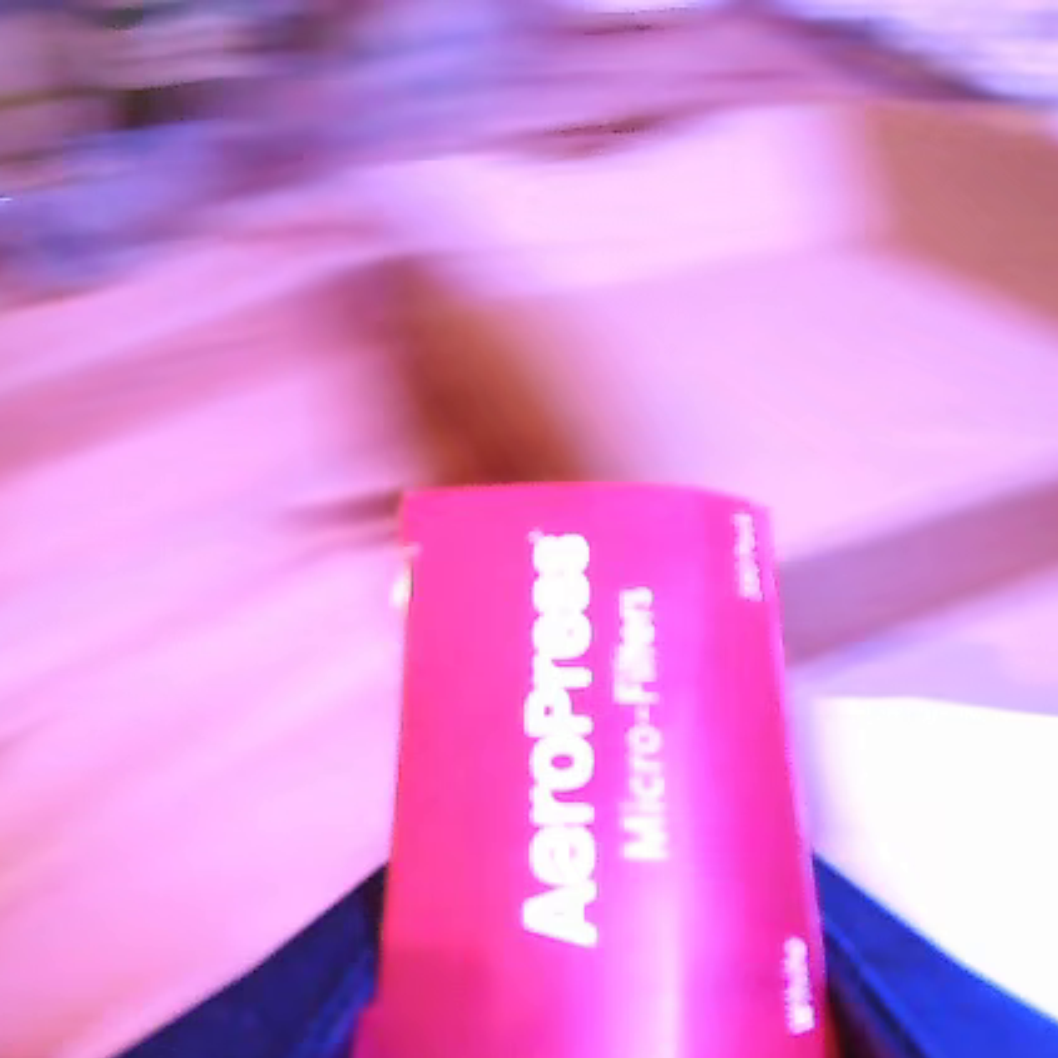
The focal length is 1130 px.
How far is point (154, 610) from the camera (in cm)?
36.8
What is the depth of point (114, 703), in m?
0.343
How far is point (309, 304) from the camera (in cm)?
48.9
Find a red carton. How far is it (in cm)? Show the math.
Position in the image: (592, 790)
Edge pixels: (393, 847), (799, 805)
Apparent size = √((799 − 393)² + (847 − 805)²) = 408 px
Physical size ≈ 3.6 cm
Distance from the camera = focal length × physical size ÷ apparent size = 1130 × 3.6 ÷ 408 = 10.0 cm
